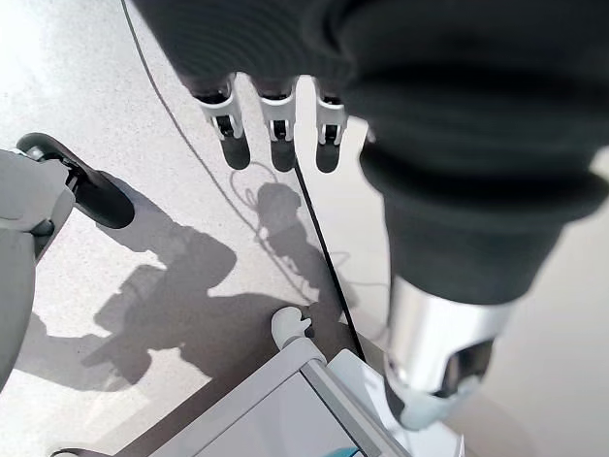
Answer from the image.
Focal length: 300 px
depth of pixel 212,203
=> The camera is 667 millimeters from pixel 212,203.
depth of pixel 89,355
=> The camera is 604 millimeters from pixel 89,355.
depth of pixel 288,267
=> The camera is 778 millimeters from pixel 288,267.
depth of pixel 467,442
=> The camera is 681 millimeters from pixel 467,442.
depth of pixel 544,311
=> The camera is 371 millimeters from pixel 544,311.
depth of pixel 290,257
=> The camera is 775 millimeters from pixel 290,257.
